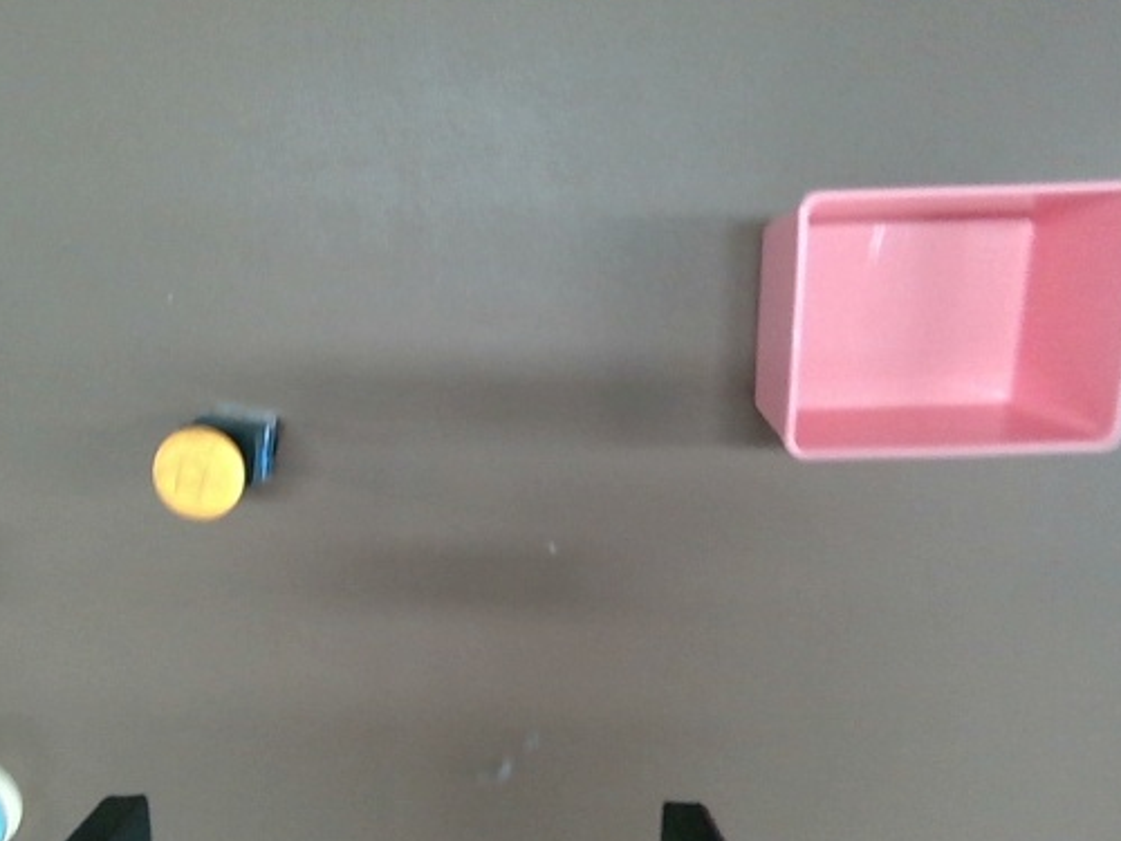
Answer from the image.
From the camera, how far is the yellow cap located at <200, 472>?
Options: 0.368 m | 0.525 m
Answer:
0.368 m
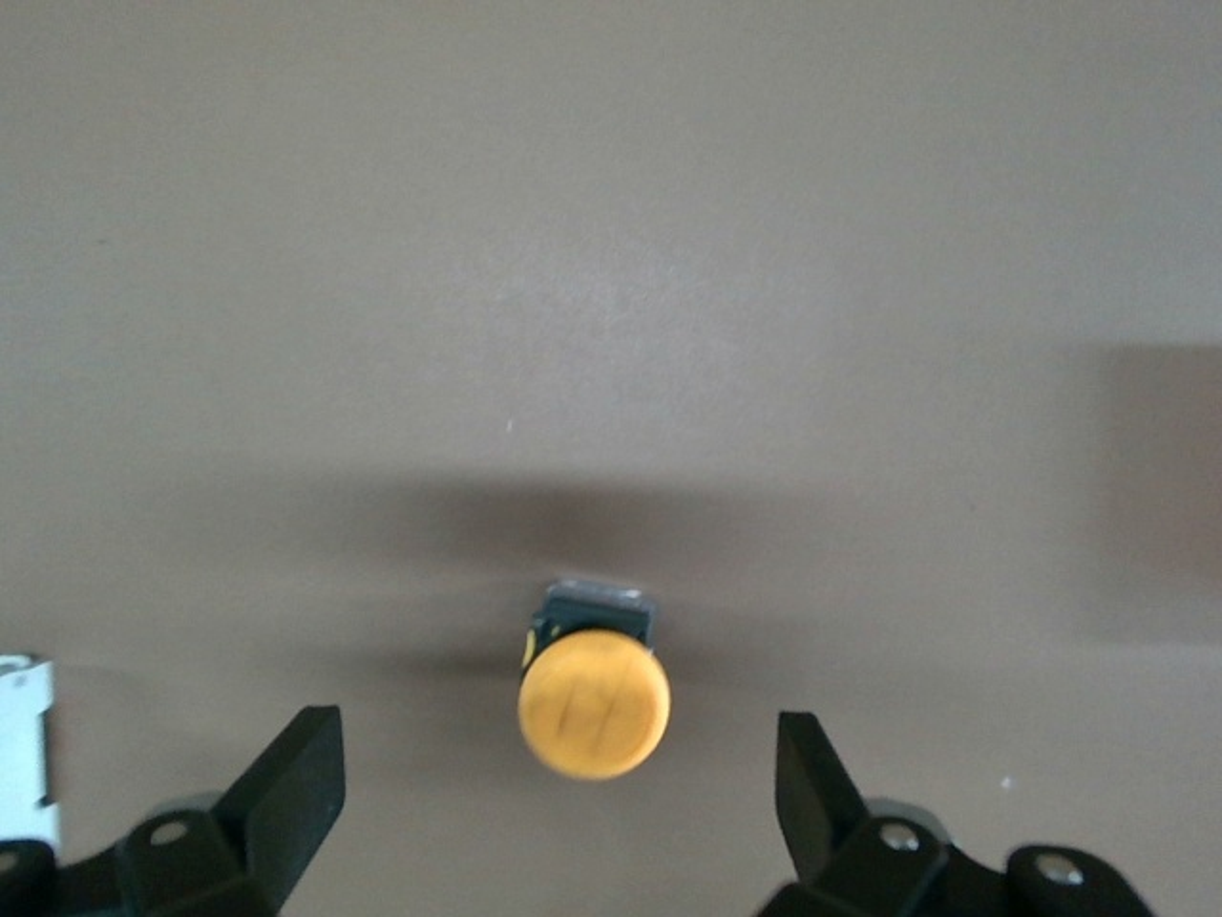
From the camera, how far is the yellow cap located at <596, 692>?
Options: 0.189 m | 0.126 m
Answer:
0.189 m
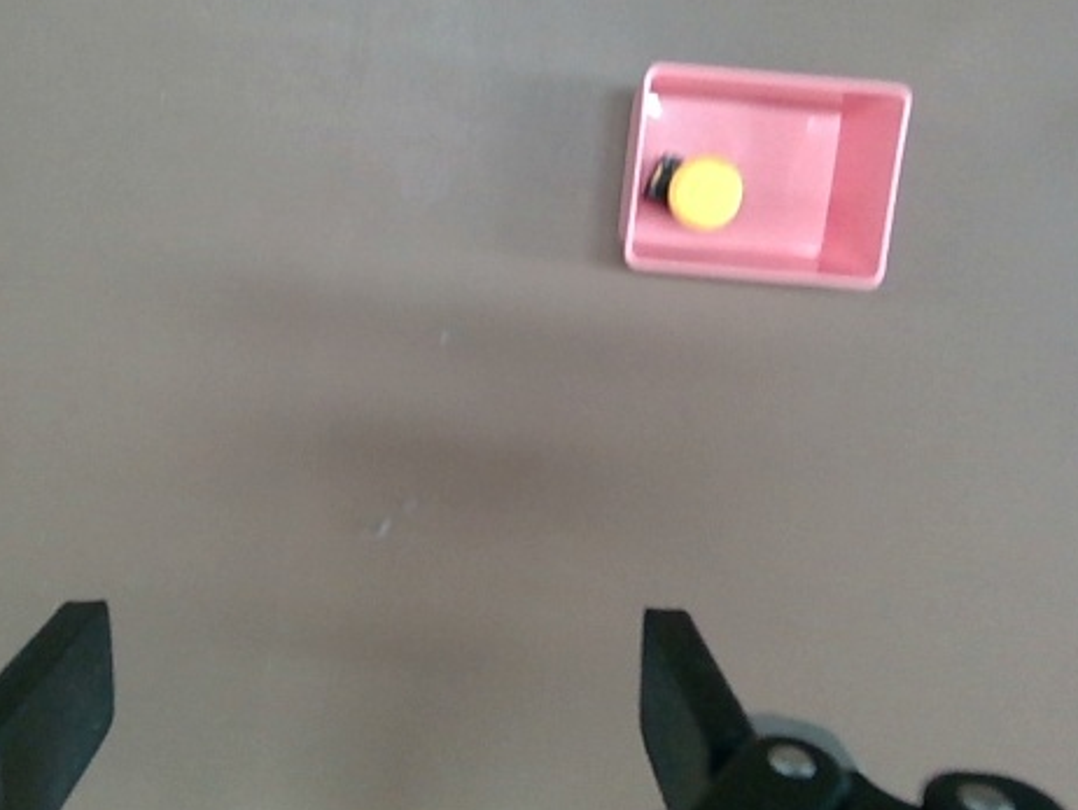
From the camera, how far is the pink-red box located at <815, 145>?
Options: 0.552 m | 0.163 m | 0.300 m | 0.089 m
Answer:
0.552 m
